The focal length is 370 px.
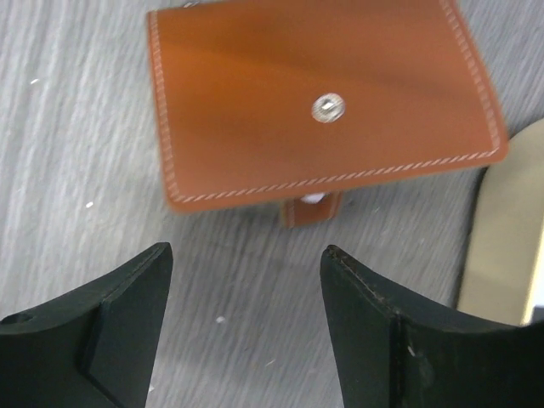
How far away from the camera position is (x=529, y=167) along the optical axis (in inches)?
5.48

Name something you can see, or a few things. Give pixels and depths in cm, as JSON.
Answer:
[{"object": "tray", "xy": [502, 230], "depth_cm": 14.7}]

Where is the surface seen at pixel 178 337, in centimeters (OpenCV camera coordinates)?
(-4.3, 6.2, 16.8)

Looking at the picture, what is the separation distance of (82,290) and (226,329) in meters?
0.089

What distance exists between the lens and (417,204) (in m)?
0.169

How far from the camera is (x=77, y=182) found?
0.488ft

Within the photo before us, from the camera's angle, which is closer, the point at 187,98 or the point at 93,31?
the point at 187,98

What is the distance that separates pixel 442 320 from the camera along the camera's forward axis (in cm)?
7.5

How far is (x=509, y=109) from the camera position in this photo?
6.51 inches

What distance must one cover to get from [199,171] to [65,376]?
0.191 ft

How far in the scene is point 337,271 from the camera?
0.123m

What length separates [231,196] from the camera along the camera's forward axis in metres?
0.102

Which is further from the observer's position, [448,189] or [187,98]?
[448,189]

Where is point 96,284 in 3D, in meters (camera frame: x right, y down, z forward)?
(-0.048, 0.022, 0.098)

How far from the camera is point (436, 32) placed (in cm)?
12.2

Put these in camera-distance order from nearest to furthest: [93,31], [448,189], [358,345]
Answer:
1. [358,345]
2. [93,31]
3. [448,189]

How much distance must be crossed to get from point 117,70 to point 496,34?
156mm

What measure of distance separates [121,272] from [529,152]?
152 millimetres
